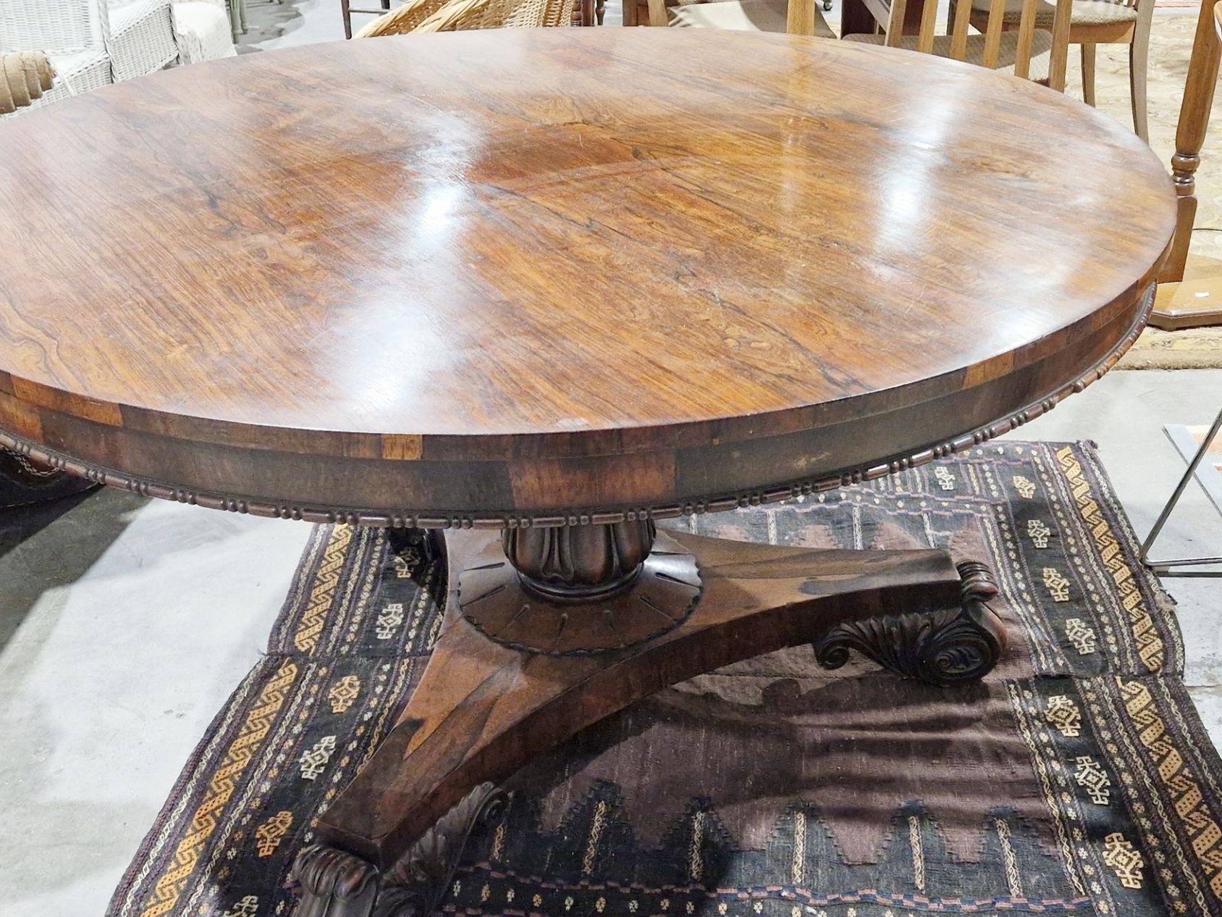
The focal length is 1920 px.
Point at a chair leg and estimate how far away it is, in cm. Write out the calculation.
Location: (1139, 82)
Endpoints: (1137, 27), (1142, 138)
Size in pixels = √((1142 − 1137)² + (138 − 27)²) = 111 px
Physical size ≈ 21.5 cm
Distance = focal length × physical size ÷ size in pixels = 1920 × 21.5 ÷ 111 = 371.9 cm
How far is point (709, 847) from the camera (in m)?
2.37
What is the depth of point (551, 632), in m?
2.44
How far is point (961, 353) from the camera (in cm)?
177.3
